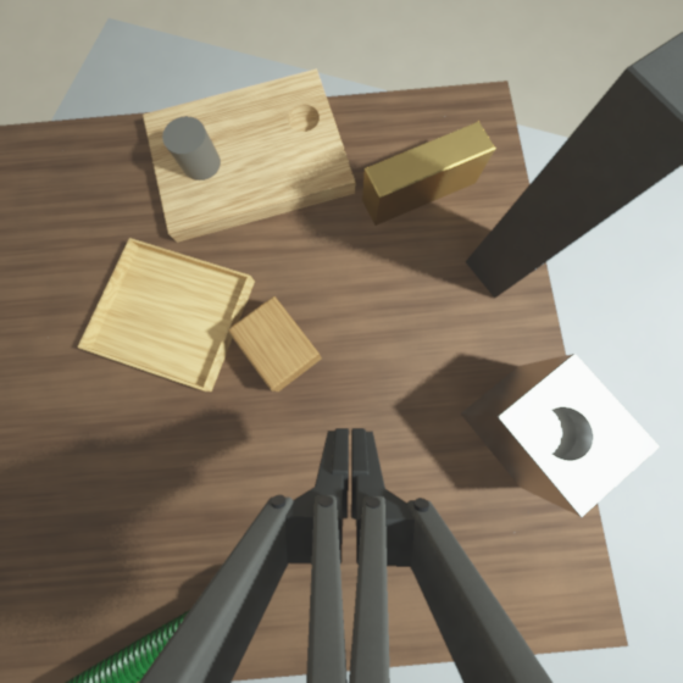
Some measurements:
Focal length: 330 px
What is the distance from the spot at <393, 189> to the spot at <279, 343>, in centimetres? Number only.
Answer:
13
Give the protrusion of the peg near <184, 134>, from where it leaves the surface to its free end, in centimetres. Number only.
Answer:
3
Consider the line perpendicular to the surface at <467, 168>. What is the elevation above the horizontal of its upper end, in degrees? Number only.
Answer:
0
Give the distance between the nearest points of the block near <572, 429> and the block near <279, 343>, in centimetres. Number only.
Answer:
11
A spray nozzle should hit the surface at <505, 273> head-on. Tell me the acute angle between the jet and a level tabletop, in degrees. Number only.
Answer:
0
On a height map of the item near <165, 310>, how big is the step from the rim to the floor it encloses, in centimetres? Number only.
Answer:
1
